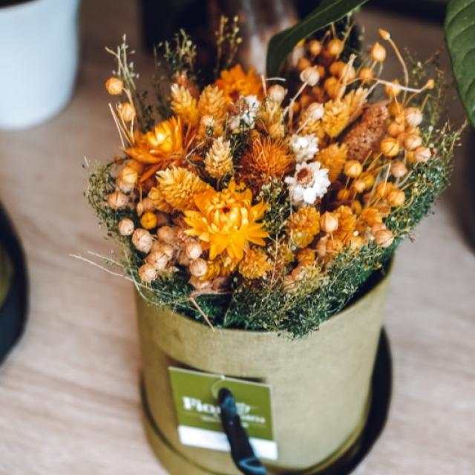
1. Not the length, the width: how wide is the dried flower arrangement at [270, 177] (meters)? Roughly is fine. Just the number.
0.18
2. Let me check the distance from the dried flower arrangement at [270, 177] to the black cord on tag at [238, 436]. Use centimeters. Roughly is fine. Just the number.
16
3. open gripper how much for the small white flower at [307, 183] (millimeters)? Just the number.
21
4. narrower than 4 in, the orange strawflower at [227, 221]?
yep
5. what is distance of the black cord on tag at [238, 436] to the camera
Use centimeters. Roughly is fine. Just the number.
62
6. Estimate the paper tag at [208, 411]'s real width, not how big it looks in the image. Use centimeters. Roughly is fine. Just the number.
4
